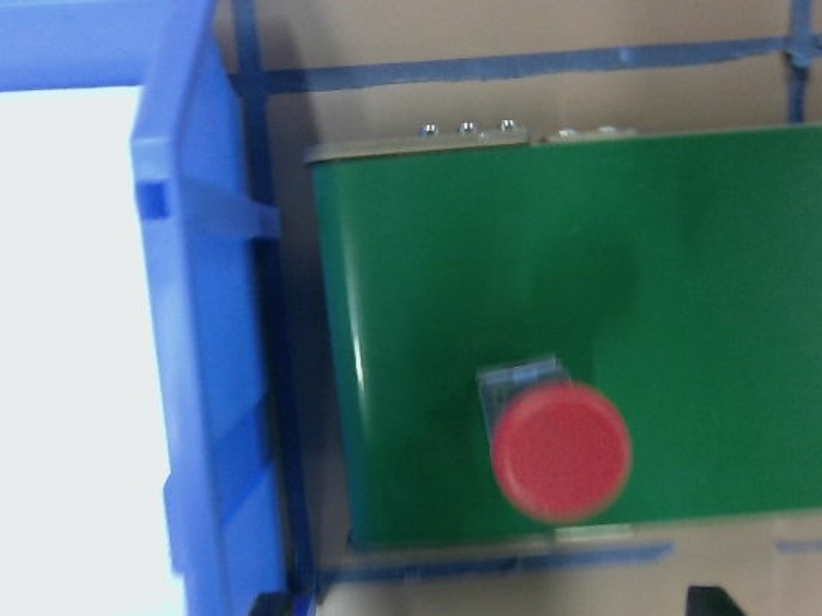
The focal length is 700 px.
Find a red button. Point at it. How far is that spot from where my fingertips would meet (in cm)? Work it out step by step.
Where the fingertips would meet: pixel (484, 613), depth ≈ 16.0 cm
Red button: pixel (562, 442), depth ≈ 21.1 cm
Ahead = object depth − fingertip depth = 21.1 − 16.0 = 5.1 cm
Right of the fingertips ≈ 2.8 cm
Down from the fingertips ≈ -3.3 cm
Distance = √(ahead² + right² + down²) = √(5.1² + 2.8² + (-3.3)²) = 6.7 cm
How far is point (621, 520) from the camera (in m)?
0.272
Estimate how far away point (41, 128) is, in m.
0.285
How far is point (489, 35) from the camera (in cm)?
31.0
